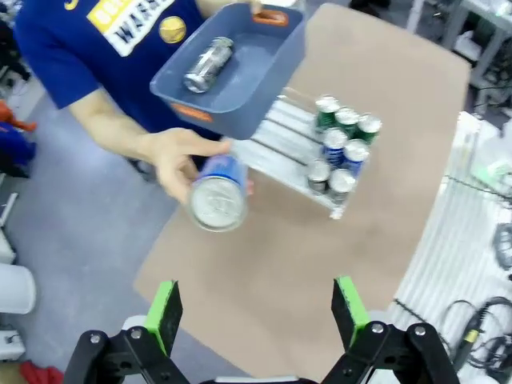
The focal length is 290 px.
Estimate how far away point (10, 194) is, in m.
2.043
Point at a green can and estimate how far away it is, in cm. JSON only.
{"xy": [369, 126], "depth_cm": 59.1}
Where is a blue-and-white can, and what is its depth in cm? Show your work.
Position in the image: (334, 139)
Edges: (323, 144), (342, 150)
Apparent span = sqrt((342 - 323)^2 + (150 - 144)^2) = 20 px
Physical span: about 4.3 cm
Distance from the camera = focal length * physical span / apparent span = 290 * 4.3 / 20 = 62.4 cm
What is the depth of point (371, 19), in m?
0.861
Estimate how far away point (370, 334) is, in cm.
9.3
